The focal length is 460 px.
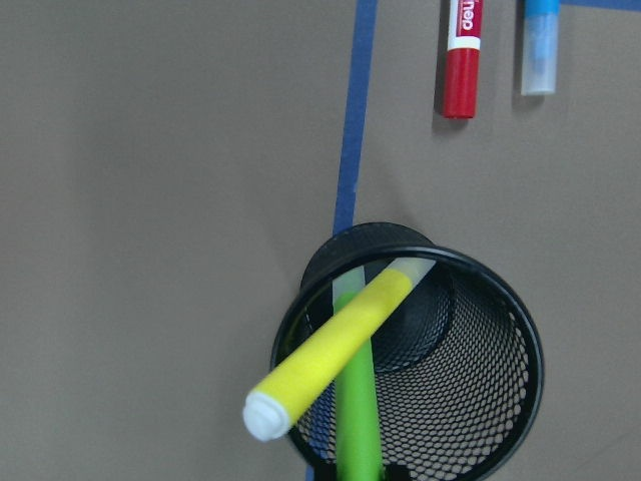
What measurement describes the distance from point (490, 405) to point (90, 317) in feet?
0.671

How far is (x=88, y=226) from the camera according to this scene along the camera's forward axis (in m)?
0.243

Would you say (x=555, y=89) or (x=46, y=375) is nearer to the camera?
(x=555, y=89)

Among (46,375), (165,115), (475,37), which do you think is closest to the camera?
(475,37)

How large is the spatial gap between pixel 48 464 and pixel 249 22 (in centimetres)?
26.8

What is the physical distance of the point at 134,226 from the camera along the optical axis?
0.243 m

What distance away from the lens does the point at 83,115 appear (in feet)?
0.773

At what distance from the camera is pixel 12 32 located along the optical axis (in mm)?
231

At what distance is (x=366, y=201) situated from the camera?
23.8cm

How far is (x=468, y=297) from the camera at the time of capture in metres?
0.224

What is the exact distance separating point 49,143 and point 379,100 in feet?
0.559

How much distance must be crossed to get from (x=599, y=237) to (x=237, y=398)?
209mm

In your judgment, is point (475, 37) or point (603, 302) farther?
point (603, 302)

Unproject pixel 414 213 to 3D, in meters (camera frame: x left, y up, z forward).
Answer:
(-0.048, 0.013, 0.238)

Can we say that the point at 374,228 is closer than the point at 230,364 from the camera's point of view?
Yes

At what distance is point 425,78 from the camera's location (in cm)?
22.9

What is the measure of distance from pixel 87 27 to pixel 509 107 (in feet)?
0.702

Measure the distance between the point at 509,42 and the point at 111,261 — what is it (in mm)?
231

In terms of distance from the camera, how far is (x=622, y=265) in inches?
9.42

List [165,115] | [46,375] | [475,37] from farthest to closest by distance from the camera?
[46,375] > [165,115] > [475,37]

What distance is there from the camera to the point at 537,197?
23.6 centimetres

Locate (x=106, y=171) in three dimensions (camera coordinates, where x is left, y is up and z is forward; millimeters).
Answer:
(111, 35, 239)

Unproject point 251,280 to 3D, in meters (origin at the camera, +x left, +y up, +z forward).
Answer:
(0.036, -0.022, 0.245)
